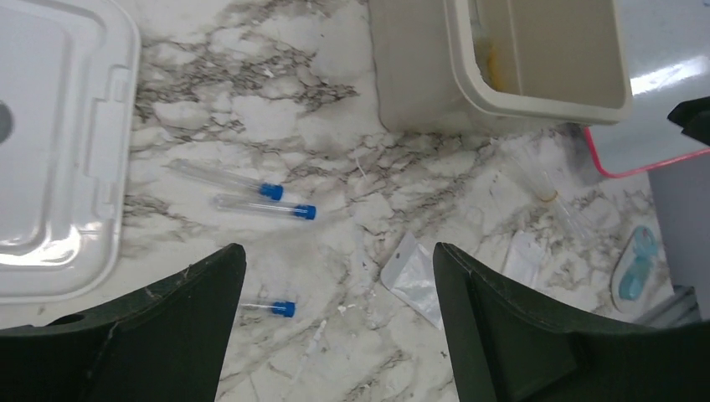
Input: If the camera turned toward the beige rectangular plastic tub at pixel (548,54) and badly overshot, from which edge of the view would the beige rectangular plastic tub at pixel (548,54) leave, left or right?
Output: left
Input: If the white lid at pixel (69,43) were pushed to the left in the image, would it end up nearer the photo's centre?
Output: no
